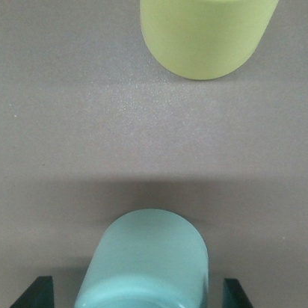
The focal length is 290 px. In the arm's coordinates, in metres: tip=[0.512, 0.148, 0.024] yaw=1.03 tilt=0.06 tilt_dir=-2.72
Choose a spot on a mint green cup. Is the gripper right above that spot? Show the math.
Mint green cup: pixel (144, 292)
Spot straight below the gripper: (141, 285)
Offset right in the picture: about 0.007 m
Offset up in the picture: about 0.022 m, ignoring height (the point only appears below the landing spot because of the viewpoint)
Picture right, in the arm's axes = (cos(yaw), sin(yaw)) = (cos(1.03), sin(1.03)) = (0.515, 0.857)
Picture up, in the arm's axes = (-sin(yaw), cos(yaw)) = (-0.857, 0.515)
Move = offset right * picture right + offset up * picture up = 0.007 * (0.515, 0.857) + 0.022 * (-0.857, 0.515) = (-0.015, 0.017) m
Goal = tip + move = (0.512, 0.148) + (-0.015, 0.017) = (0.497, 0.165) m
Distance to move = sqrt((-0.015)^2 + 0.017^2) = 0.023 m
Lined up (within 0.02 m)? 0.023 >= 0.02, so no
